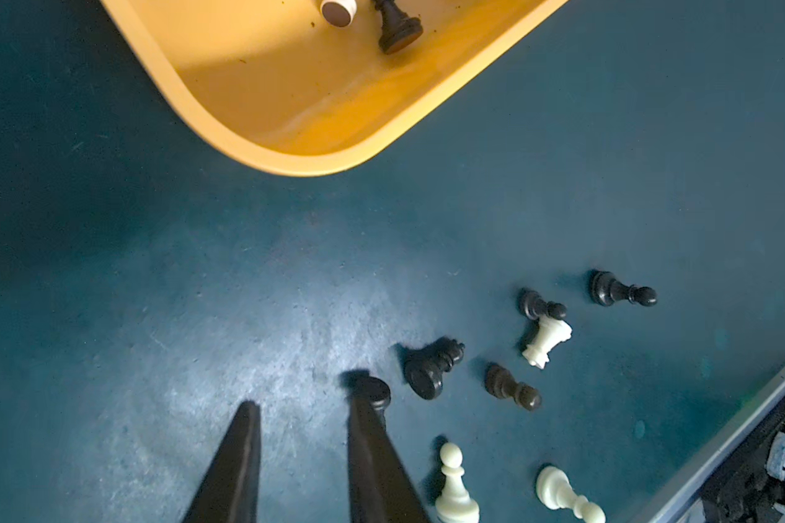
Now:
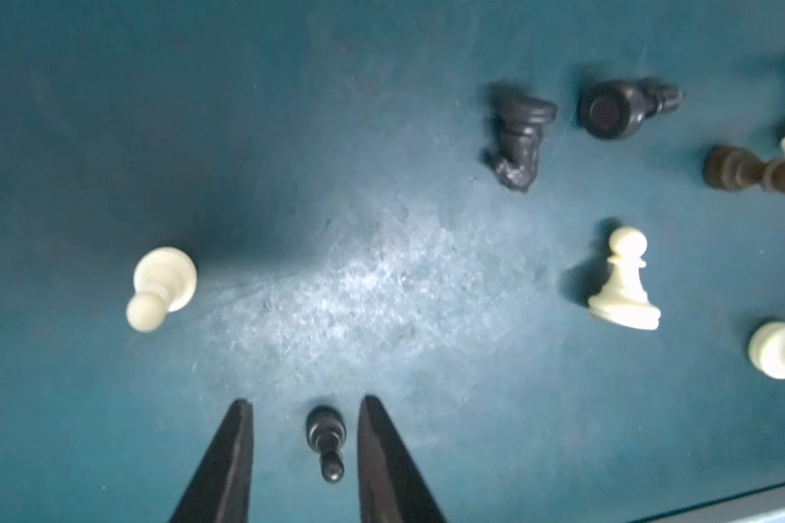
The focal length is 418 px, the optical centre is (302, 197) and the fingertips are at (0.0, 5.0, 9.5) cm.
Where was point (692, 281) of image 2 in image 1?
[494, 459]
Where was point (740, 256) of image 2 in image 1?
[517, 432]
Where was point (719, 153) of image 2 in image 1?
[492, 371]
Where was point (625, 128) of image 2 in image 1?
[434, 392]
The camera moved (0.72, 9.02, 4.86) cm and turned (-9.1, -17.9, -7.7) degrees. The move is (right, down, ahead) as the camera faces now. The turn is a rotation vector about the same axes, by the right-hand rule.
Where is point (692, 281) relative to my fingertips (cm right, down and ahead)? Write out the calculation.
Same point in image 1: (494, 459)
Lens distortion: small, but non-square pixels can throw off triangulation
Depth ≈ 16.6 cm
Right of the camera = (x - centre x) · depth / focal length = (692 - 302) · 16.6 / 418 = 15.5 cm
Down from the camera = (y - centre y) · depth / focal length = (281 - 197) · 16.6 / 418 = 3.3 cm
Offset = (right, down, depth) - fingertips = (15.5, 3.3, 16.6) - (0.0, 5.0, 9.5) = (15.5, -1.7, 7.1) cm
Would closing now pinch that exact spot? no
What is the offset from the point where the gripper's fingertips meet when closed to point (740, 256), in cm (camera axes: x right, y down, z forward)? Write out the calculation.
Same point in image 1: (517, 432)
Lens distortion: small, but non-square pixels can throw off triangulation
Depth ≈ 16.5 cm
Right of the camera ≈ 17.4 cm
Down from the camera ≈ 2.2 cm
Offset = (right, down, depth) - fingertips = (17.4, 2.2, 16.5) - (0.0, 5.0, 9.5) = (17.4, -2.8, 7.0) cm
Would closing now pinch that exact spot? no
